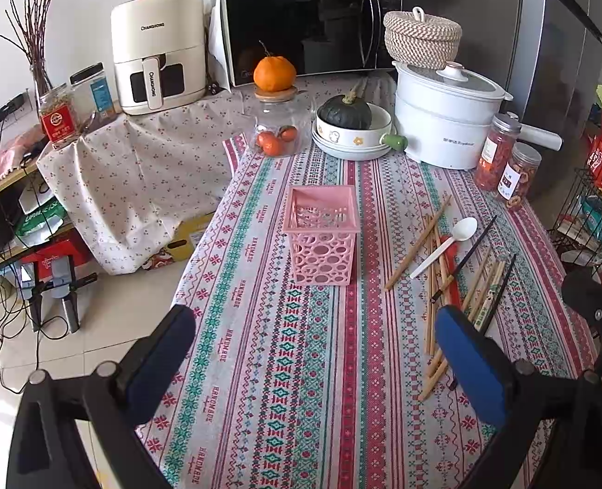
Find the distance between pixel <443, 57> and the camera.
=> Close to 41.4 centimeters.
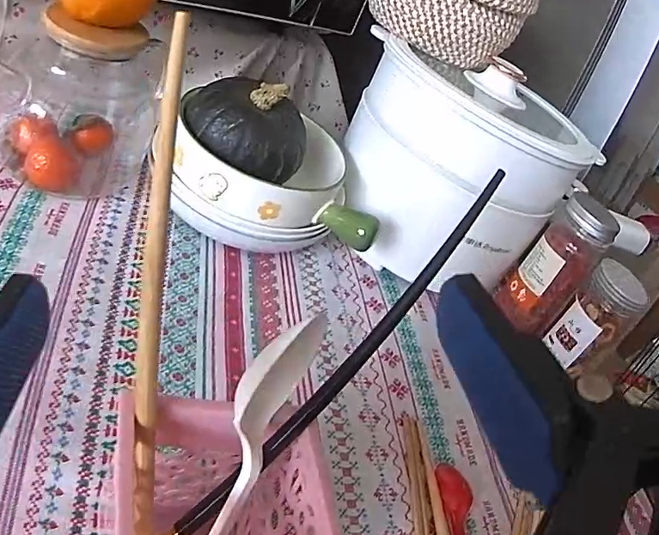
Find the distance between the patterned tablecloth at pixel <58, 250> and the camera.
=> Close to 32.2 centimeters.
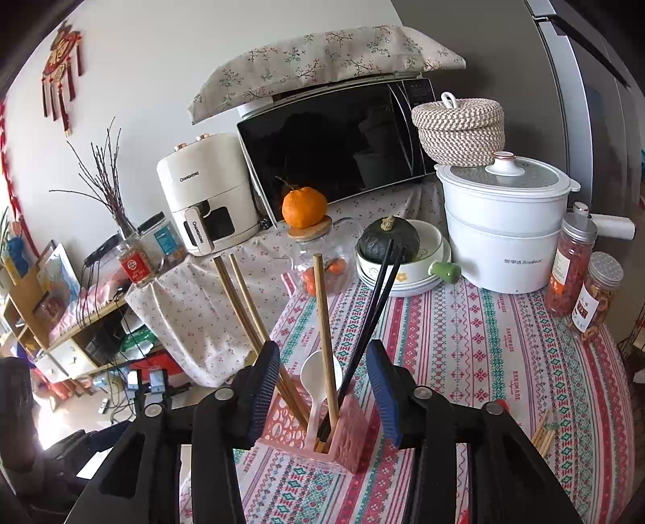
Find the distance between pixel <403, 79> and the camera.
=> Close to 38.0 centimeters.
